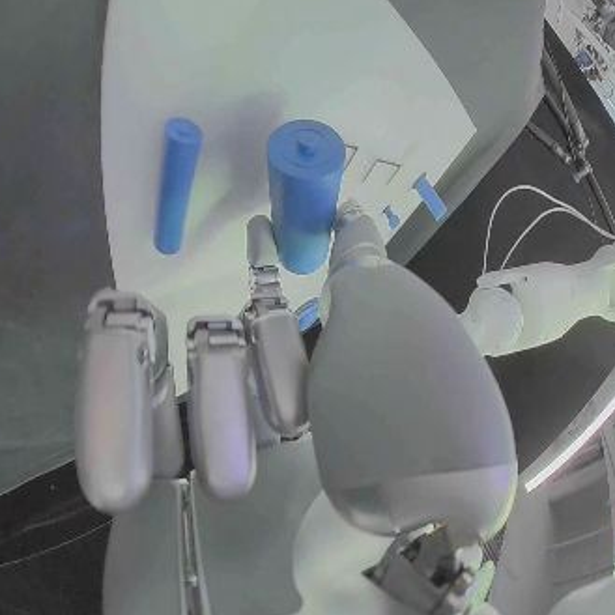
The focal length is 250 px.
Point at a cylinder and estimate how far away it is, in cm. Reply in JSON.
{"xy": [180, 139], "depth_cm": 7.5}
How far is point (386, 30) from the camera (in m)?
0.103
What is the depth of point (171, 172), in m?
0.081
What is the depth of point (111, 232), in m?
0.091
